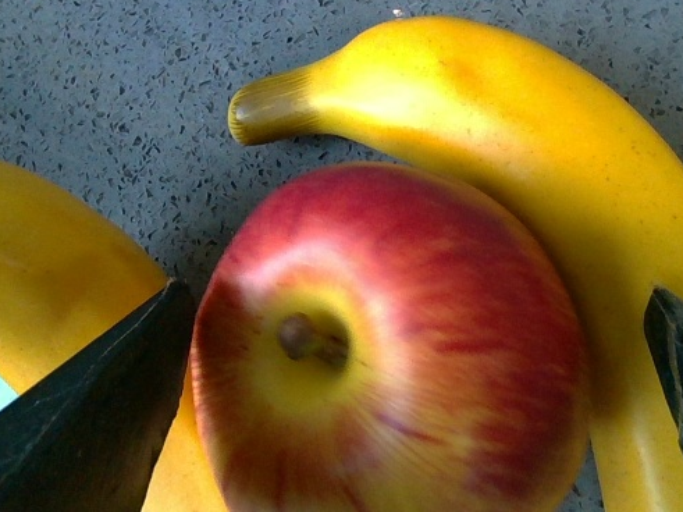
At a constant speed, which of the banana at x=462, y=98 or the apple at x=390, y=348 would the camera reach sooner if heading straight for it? The apple
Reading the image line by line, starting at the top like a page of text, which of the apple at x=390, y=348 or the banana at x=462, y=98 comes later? The apple
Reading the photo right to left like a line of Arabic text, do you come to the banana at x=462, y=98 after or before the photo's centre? Before
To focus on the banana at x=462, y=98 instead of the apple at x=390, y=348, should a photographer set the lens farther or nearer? Farther
